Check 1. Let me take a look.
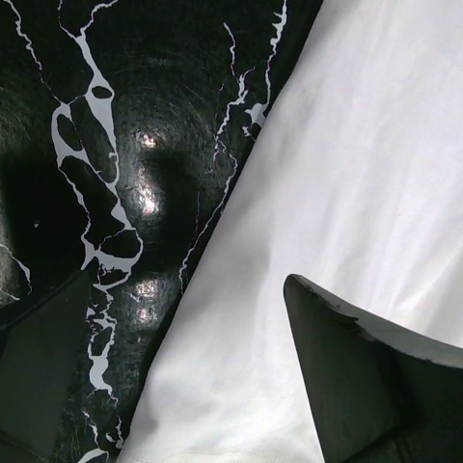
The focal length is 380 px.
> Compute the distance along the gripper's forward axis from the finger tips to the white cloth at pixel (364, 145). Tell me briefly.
6.7 centimetres in the pointing direction.
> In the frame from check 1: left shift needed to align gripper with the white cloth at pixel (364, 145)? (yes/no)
no
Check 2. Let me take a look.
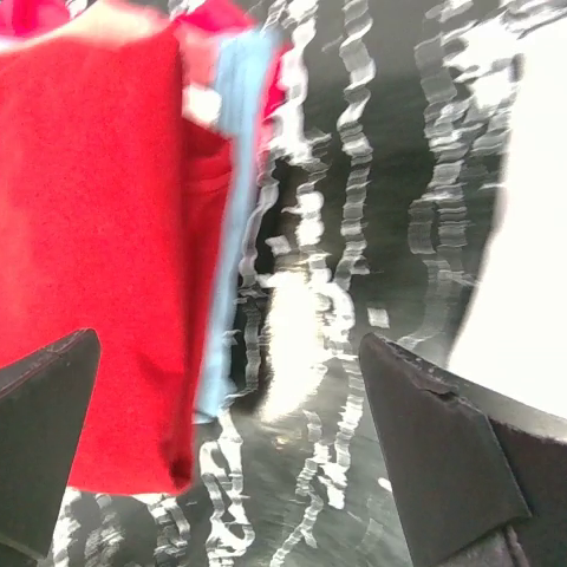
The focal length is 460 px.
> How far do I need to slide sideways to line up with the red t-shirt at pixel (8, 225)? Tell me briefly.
Close to 10.8 centimetres left.
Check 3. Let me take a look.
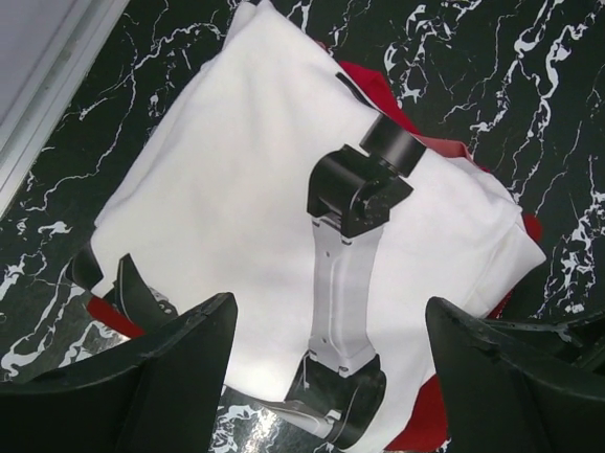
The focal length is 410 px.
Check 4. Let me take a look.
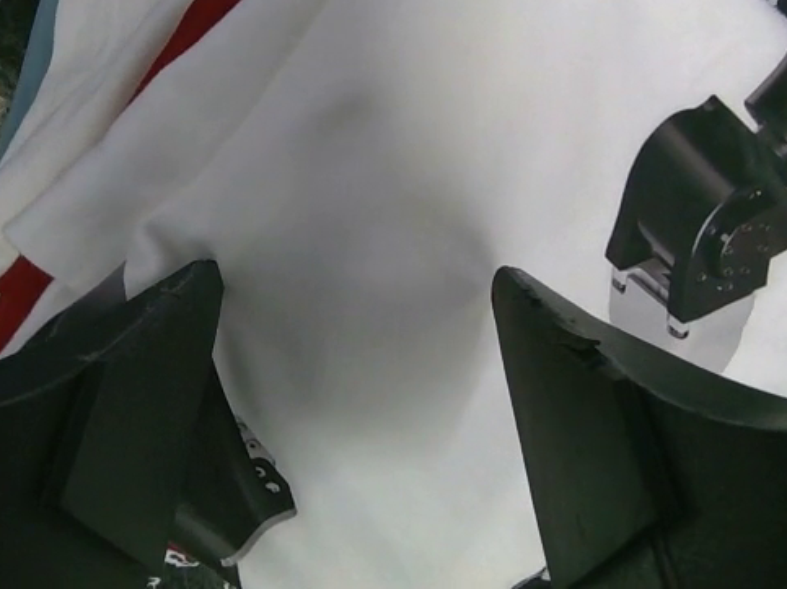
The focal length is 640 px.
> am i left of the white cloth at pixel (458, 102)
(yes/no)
yes
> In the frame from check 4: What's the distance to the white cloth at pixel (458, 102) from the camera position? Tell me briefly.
14.3 centimetres from the camera.
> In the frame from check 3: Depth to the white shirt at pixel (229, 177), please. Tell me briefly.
Maybe 24.4 centimetres.
